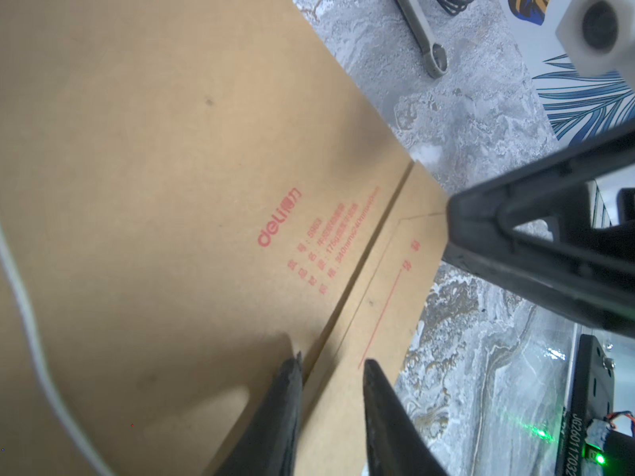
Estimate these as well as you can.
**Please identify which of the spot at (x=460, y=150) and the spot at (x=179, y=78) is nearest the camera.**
the spot at (x=179, y=78)

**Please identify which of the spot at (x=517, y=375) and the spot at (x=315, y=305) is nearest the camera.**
the spot at (x=315, y=305)

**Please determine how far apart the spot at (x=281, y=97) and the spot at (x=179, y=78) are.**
roughly 3.4 centimetres

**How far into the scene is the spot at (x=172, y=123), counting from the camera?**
roughly 8.3 centimetres

